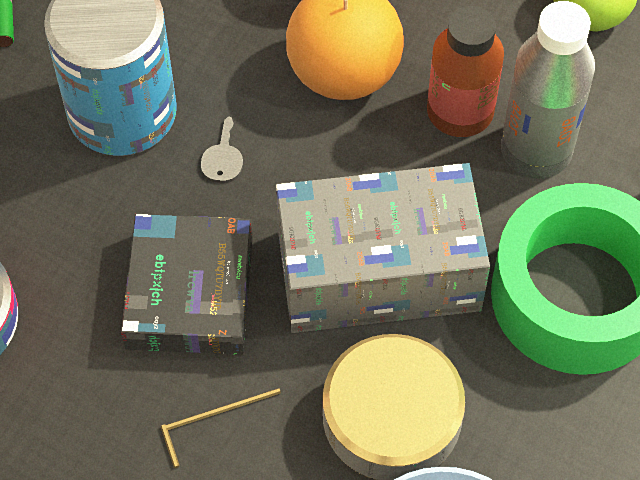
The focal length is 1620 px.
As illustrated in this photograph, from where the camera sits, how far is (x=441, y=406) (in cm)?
95.8

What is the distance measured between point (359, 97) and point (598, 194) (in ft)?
0.579

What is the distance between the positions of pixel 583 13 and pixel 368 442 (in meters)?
0.285

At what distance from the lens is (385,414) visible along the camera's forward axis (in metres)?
0.955

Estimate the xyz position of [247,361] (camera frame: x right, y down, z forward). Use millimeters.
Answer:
(-45, 76, 1010)

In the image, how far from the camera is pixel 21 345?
1.015m

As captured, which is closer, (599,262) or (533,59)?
(533,59)

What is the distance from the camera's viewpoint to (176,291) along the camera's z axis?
3.291 feet

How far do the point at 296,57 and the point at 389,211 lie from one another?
139mm

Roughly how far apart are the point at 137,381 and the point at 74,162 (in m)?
0.167

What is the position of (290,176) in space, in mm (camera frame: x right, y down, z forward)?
(-20, -42, 1074)

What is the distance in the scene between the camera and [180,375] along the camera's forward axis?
1.005 meters

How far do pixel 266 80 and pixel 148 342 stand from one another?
21.6cm

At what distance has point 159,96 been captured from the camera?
3.421ft

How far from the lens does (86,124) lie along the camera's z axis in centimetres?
105.1

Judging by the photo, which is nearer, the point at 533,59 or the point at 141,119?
the point at 533,59

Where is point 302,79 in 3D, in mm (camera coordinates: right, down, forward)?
(-12, -107, 1074)

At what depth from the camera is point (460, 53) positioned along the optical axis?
1.019 meters

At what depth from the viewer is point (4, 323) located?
3.251 feet

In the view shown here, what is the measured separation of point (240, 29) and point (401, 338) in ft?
0.910
